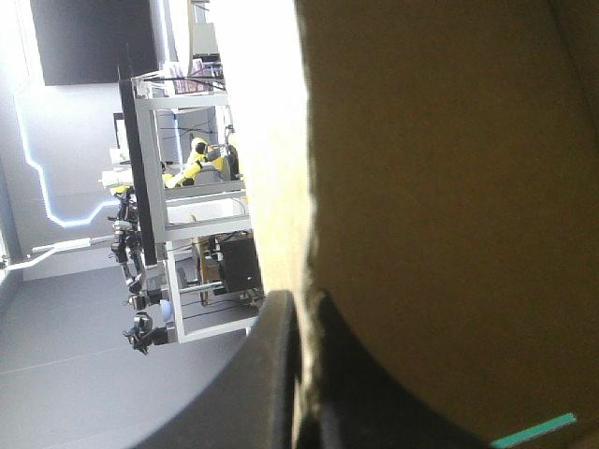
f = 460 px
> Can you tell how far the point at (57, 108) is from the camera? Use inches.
194.9 inches
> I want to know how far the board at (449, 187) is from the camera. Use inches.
4.5 inches
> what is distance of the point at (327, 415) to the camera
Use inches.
2.6 inches
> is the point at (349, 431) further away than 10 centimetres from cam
no
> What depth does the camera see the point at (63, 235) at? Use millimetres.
5177 millimetres
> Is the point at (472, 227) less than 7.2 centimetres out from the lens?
no
